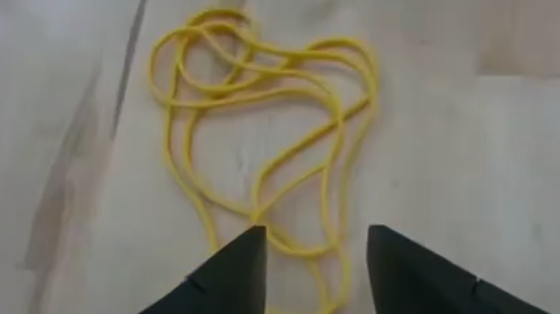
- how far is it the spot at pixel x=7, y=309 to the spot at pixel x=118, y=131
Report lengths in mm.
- 70 millimetres or so.
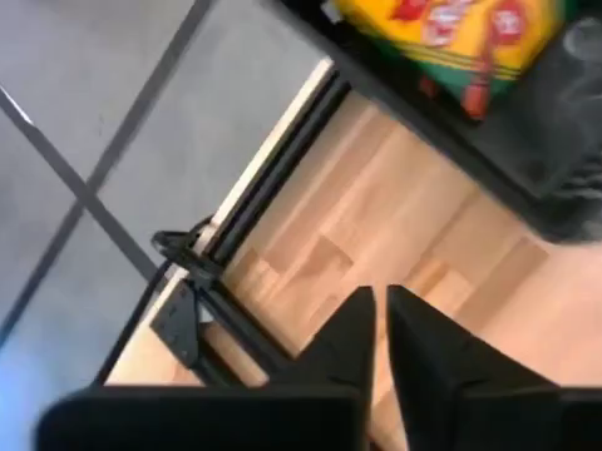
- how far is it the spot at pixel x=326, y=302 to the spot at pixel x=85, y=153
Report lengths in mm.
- 1727 millimetres or so.
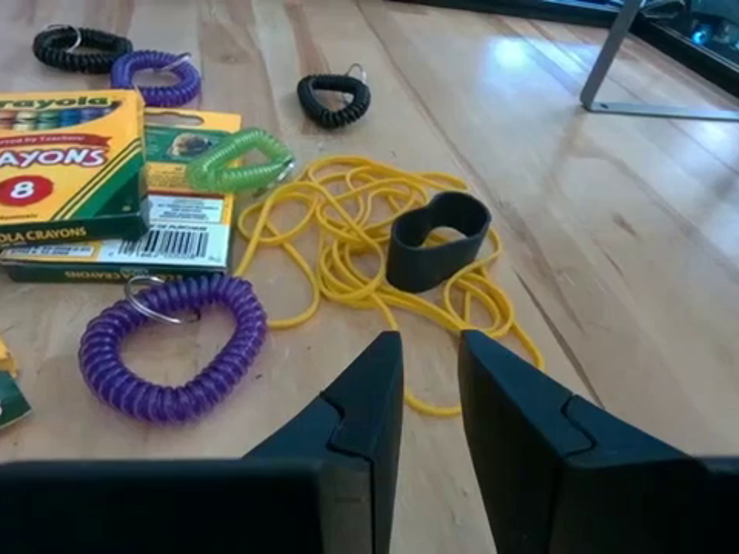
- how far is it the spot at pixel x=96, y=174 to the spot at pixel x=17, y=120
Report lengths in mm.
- 52 millimetres or so.
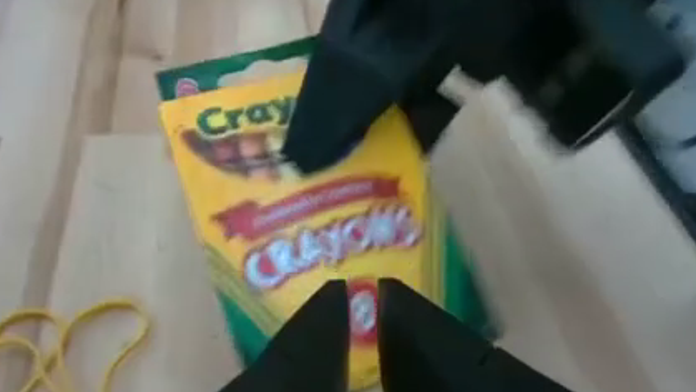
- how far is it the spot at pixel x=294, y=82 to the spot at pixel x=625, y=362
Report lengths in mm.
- 186 millimetres or so.
